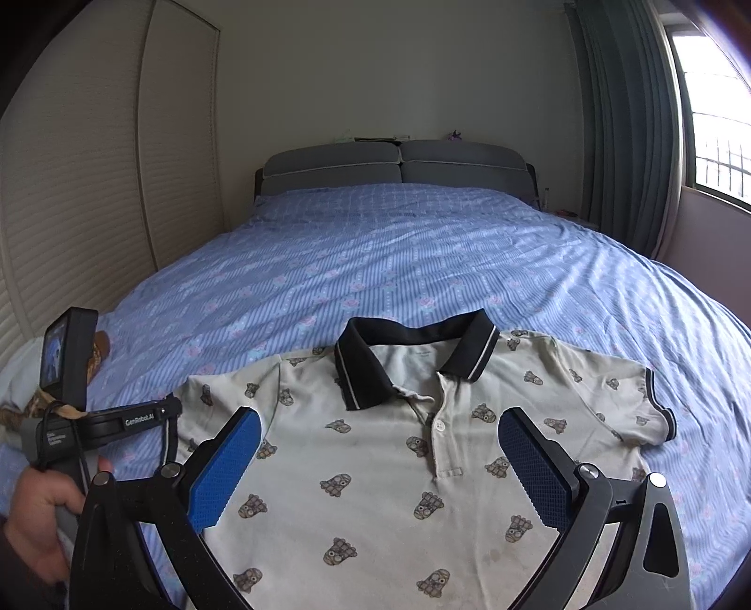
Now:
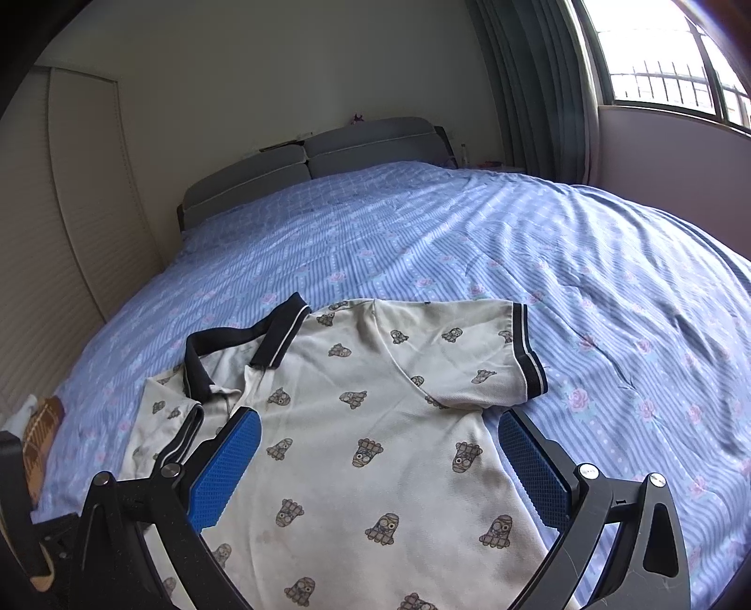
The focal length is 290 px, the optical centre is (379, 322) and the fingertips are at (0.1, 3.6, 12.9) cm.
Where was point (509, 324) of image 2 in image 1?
[644, 384]
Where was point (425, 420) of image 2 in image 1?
[610, 449]
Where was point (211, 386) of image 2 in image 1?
[395, 387]
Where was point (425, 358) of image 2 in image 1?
[600, 399]
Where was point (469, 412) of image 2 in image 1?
[634, 446]
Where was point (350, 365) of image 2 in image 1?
[546, 394]
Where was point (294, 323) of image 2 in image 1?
[488, 341]
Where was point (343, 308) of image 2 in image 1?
[524, 336]
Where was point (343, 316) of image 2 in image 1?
[524, 344]
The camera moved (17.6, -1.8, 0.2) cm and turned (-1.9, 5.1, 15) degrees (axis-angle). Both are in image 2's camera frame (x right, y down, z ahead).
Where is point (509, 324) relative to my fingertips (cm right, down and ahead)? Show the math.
Same point in image 1: (644, 384)
Lens distortion: too large to triangulate
Depth by eye ≈ 25.6 cm
Right of the camera ≈ 12.4 cm
Down from the camera ≈ 0.2 cm
From the fingertips = (right, down, depth) − fingertips = (12.4, 0.2, 25.6) − (0.1, 3.6, 12.9) = (12.3, -3.4, 12.7) cm
Would the fingertips close on that exact spot? no
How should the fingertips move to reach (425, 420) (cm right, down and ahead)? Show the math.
Same point in image 1: (610, 449)
Lens distortion: too large to triangulate
Depth by eye ≈ 19.3 cm
Right of the camera ≈ 3.2 cm
Down from the camera ≈ 6.8 cm
From the fingertips = (right, down, depth) − fingertips = (3.2, 6.8, 19.3) − (0.1, 3.6, 12.9) = (3.1, 3.2, 6.4) cm
Would the fingertips close on that exact spot? no
